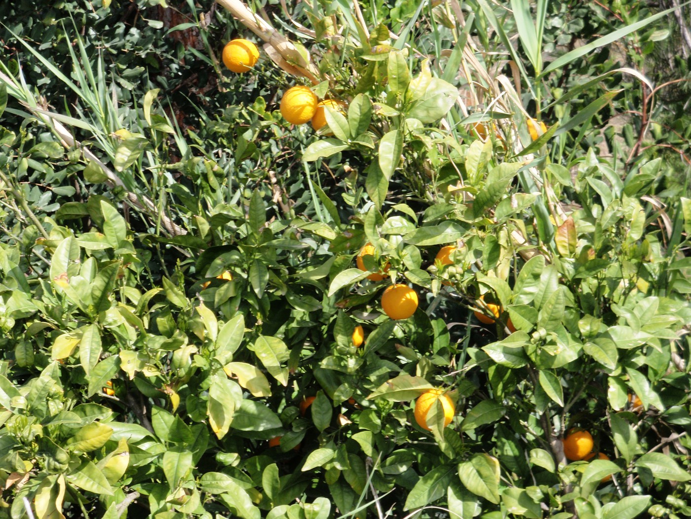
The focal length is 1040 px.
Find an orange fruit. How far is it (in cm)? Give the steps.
Position in the image: (428, 404)
Endpoints: (414, 413), (452, 401)
Size in the image = sqrt((452 - 414)**2 + (413 - 401)**2) = 40 px
Physical size ~ 7.1 cm
Depth = focal length * physical size / size in the image = 1040 * 7.1 / 40 = 184.6 cm
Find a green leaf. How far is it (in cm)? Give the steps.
Position in the image: (402, 388)
Endpoints: (367, 397), (433, 385)
Size in the image = sqrt((433 - 367)**2 + (397 - 385)**2) = 67 px
Physical size ~ 11.7 cm
Depth = focal length * physical size / size in the image = 1040 * 11.7 / 67 = 181.6 cm
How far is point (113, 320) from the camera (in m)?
1.81
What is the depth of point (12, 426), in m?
1.68
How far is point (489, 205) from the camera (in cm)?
176.9
